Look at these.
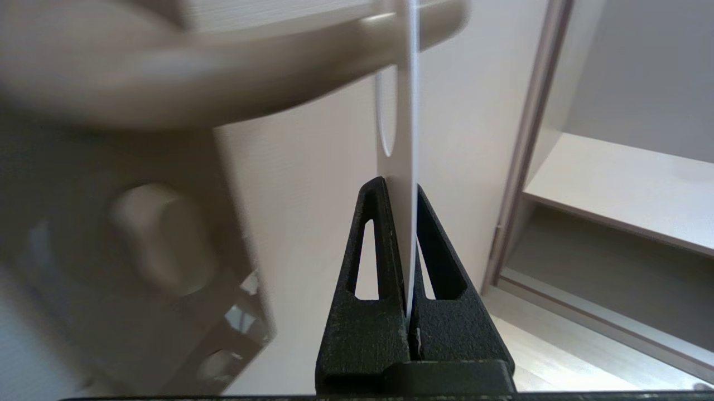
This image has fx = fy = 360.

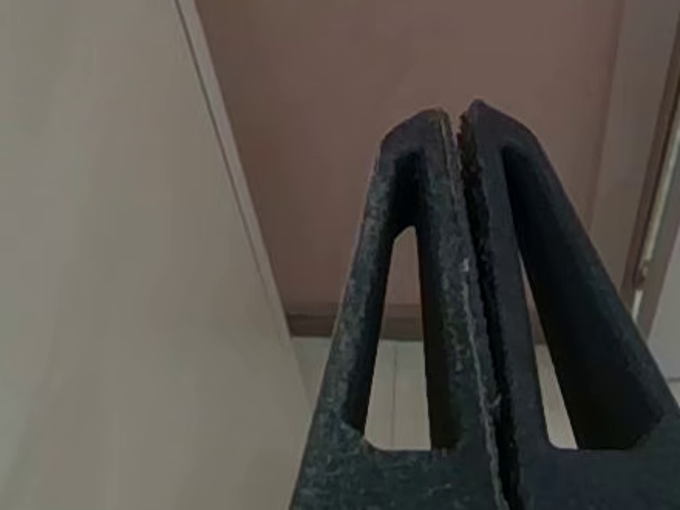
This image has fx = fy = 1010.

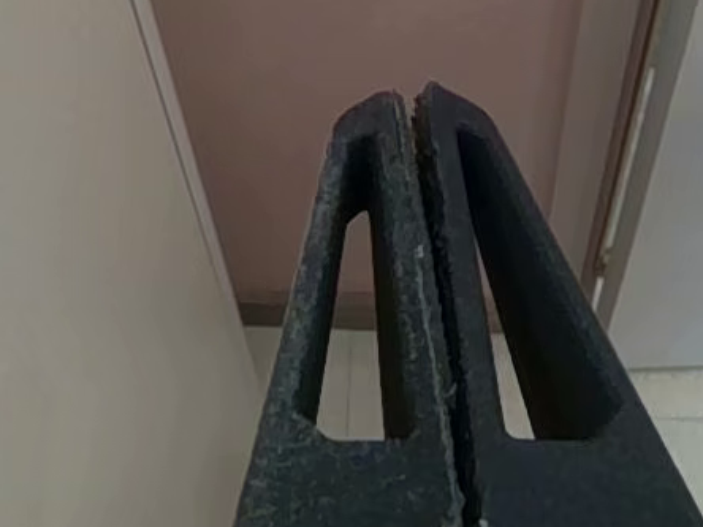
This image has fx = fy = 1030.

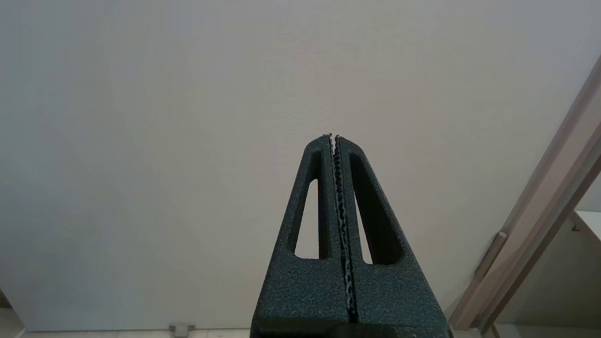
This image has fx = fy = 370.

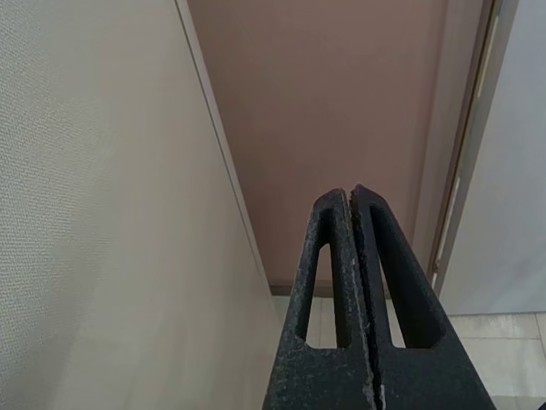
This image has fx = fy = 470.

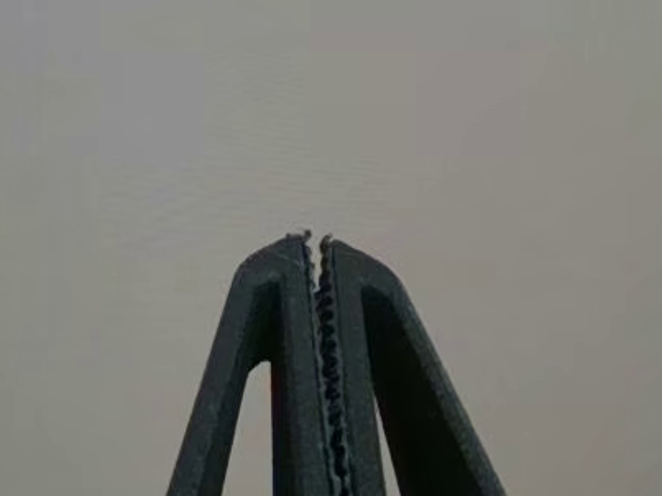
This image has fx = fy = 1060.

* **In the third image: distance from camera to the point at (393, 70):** 66.8 cm.
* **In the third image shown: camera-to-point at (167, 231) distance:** 55.5 cm.
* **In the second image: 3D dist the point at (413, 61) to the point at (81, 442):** 37.0 cm.
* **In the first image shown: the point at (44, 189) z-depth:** 12.9 cm.
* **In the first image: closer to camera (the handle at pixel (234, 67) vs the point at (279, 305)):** The handle at pixel (234, 67).
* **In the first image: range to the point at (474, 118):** 57.8 cm.
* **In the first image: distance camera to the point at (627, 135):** 110.4 cm.
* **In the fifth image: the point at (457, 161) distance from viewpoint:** 56.7 cm.
